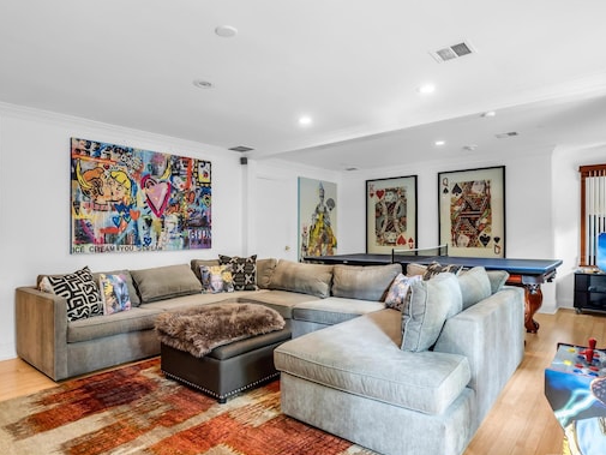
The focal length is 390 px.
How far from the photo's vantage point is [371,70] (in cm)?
307

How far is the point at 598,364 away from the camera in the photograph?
62.4 inches

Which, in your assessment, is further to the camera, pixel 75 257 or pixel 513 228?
pixel 513 228

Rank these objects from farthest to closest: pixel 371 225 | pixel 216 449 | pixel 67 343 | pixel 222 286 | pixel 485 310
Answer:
1. pixel 371 225
2. pixel 222 286
3. pixel 67 343
4. pixel 485 310
5. pixel 216 449

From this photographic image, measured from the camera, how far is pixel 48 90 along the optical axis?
330 cm

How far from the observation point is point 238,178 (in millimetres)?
5948

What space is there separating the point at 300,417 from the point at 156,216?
10.7ft

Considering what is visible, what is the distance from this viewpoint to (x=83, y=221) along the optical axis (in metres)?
4.10

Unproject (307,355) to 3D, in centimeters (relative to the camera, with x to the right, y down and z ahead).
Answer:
(3, 77, 230)

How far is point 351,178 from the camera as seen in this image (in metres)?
8.15

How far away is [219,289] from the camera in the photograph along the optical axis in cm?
473

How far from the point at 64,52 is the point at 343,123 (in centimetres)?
282

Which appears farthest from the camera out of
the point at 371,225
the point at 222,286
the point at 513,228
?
the point at 371,225

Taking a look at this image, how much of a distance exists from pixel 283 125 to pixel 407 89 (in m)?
1.59

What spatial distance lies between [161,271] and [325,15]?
10.6 ft

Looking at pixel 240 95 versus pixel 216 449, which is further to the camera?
pixel 240 95

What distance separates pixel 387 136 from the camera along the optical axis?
4.72 metres

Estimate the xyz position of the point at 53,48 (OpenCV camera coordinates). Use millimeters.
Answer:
(-1695, -1210, 2587)

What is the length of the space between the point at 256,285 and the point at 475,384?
3.16 metres

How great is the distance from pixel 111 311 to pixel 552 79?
4.38 meters

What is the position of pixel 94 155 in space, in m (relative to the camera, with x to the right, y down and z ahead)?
(-2.31, -0.79, 4.21)

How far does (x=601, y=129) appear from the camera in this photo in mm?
4868

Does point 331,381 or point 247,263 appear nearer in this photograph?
point 331,381
